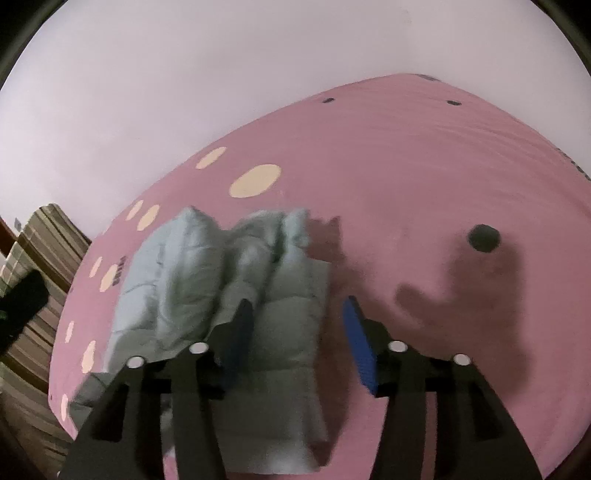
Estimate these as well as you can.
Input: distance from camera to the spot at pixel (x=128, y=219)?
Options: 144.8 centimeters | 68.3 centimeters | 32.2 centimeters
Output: 68.3 centimeters
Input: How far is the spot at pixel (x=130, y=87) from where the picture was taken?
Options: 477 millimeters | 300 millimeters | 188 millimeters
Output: 477 millimeters
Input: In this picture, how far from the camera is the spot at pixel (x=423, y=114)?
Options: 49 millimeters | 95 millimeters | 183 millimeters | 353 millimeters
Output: 353 millimeters
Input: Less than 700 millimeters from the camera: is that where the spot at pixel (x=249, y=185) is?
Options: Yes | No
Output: Yes
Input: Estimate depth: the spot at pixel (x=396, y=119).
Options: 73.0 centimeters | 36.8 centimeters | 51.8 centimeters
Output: 36.8 centimeters
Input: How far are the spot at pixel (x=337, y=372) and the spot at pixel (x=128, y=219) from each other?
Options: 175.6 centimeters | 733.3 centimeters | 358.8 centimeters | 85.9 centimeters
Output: 85.9 centimeters
